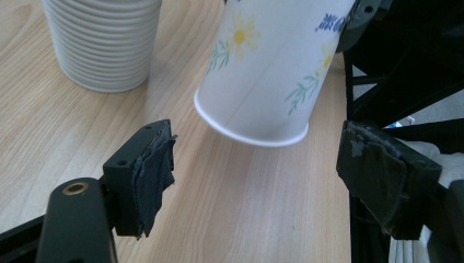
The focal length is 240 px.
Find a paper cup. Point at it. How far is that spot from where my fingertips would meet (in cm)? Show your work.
Where the fingertips would meet: pixel (252, 147), depth ~ 11.4 cm
Paper cup: pixel (276, 43), depth ~ 9.5 cm
Forward = object depth - fingertip depth = 9.5 - 11.4 = -1.9 cm
Right of the fingertips ~ 0.8 cm
Down from the fingertips ~ -4.3 cm
Straight-line distance = sqrt(forward**2 + right**2 + down**2) = sqrt((-1.9)**2 + 0.8**2 + (-4.3)**2) = 4.8 cm
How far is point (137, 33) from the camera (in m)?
0.159
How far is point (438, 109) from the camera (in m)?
2.011
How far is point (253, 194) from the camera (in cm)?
20.5
